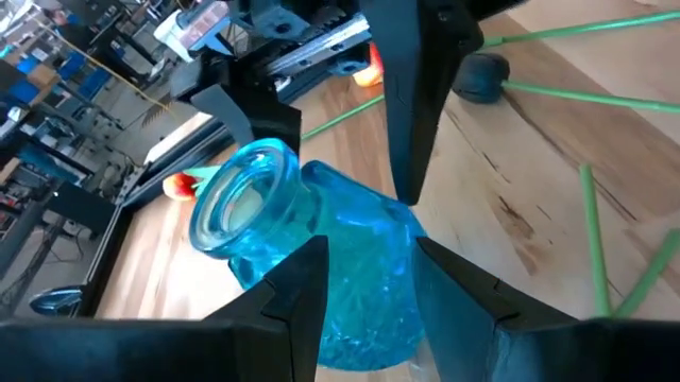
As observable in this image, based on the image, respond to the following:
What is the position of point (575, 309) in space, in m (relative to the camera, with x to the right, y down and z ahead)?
(0.102, 0.050, 0.149)

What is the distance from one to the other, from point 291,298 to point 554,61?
25.0cm

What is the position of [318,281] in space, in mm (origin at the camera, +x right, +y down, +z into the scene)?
(-6, 21, 82)

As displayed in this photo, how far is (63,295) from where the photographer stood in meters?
0.419

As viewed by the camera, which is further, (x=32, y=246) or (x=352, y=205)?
(x=32, y=246)

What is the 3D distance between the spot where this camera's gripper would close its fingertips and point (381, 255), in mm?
7

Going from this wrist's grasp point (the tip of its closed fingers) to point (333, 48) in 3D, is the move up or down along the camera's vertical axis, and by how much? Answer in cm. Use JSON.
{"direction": "up", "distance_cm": 8.6}

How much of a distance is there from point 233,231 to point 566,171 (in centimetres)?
17.5

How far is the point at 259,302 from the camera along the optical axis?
0.063m

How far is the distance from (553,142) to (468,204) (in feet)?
0.195

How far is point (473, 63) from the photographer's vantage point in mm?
233

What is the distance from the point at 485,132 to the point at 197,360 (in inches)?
9.15

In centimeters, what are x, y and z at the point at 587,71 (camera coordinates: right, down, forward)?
(15.2, -7.6, 21.1)

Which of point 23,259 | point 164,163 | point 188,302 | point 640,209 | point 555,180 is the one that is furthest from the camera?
point 23,259

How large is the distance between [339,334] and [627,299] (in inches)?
4.77

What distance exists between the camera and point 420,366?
172mm

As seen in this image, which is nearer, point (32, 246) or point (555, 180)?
point (555, 180)

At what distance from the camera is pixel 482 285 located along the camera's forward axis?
7.2 cm

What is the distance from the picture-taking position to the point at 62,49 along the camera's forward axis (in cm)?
450.4

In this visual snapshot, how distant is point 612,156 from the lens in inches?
6.90

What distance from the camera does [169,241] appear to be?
0.408 meters

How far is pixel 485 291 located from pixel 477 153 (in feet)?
0.567

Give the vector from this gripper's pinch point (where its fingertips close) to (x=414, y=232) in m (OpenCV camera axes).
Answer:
(0.015, -0.006, 0.011)

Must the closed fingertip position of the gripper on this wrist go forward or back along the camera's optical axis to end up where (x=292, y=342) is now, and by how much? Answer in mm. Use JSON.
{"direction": "back", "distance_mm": 50}

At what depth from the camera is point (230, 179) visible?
4.74 inches

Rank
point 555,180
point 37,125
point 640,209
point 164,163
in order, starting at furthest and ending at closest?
point 37,125, point 164,163, point 555,180, point 640,209

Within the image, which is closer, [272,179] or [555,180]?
[272,179]
